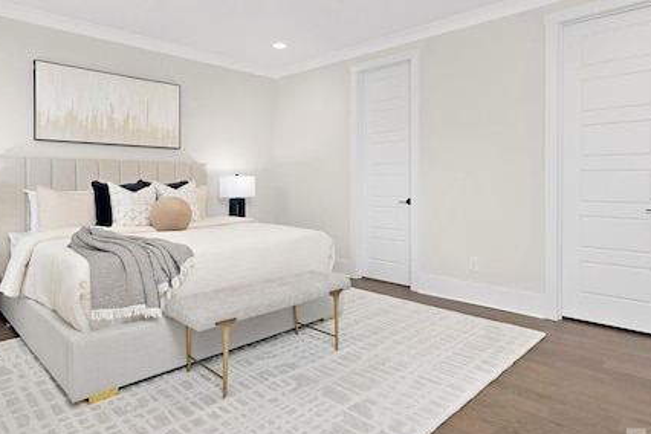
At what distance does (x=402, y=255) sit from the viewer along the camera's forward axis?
15.3 ft

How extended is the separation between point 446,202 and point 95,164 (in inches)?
136

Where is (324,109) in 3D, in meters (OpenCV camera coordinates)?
(-0.03, -1.35, 5.19)

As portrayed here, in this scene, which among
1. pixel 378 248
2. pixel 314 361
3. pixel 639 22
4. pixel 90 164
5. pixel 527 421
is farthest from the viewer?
pixel 378 248

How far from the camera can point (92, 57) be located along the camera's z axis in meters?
3.91

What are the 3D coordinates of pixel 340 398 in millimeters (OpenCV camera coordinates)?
(65, 934, 2263)

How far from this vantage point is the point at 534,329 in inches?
135

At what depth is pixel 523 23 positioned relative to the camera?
3.65 metres

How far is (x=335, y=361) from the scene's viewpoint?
8.88ft

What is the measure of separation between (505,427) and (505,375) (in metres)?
0.59

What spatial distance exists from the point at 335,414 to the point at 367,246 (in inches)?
118

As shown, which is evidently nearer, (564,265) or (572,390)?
(572,390)

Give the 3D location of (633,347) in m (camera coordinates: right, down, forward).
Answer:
(2.08, 0.88, 3.10)

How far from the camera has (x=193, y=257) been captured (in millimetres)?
2524

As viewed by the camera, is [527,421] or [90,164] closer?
[527,421]

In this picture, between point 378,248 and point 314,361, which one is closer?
point 314,361

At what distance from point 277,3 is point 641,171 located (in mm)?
3136

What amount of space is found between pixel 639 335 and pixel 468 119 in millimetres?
2137

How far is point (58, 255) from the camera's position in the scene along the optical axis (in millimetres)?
2326

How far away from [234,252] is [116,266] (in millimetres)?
748

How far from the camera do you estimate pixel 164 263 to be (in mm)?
2396

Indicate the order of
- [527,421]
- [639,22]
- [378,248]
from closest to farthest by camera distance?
[527,421]
[639,22]
[378,248]

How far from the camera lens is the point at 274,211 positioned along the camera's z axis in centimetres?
587
